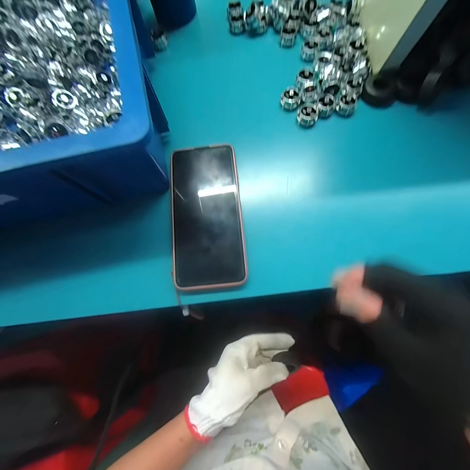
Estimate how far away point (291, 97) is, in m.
0.27
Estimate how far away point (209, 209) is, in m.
0.24
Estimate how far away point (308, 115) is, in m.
0.27
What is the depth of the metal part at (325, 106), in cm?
27.5
